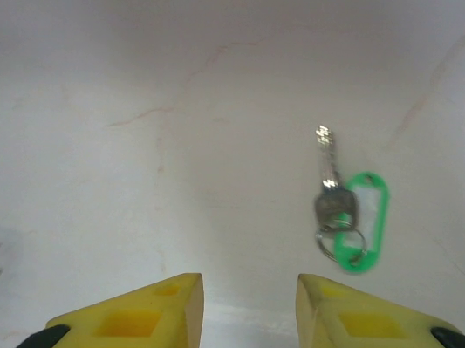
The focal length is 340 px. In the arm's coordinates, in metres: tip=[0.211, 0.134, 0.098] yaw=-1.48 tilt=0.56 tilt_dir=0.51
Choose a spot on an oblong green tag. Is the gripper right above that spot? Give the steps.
Oblong green tag: at (358, 260)
Where the gripper would land: (291, 239)
Gap right in the image ≈ 0.032 m
Gap up in the image ≈ -0.008 m
Image right, in the arm's axes = (cos(yaw), sin(yaw)) = (cos(-1.48), sin(-1.48)) = (0.091, -0.996)
Image up, in the arm's axes = (-sin(yaw), cos(yaw)) = (0.996, 0.091)
Move = gap right × image right + gap up × image up = 0.032 × (0.091, -0.996) + (-0.008) × (0.996, 0.091) = (-0.005, -0.033) m
Target = tip + move = (0.211, 0.134) + (-0.005, -0.033) = (0.206, 0.101) m
Distance to move = √((-0.005)² + (-0.033)²) = 0.033 m
Lined up (within 0.02 m)? 0.033 ≥ 0.02, so no
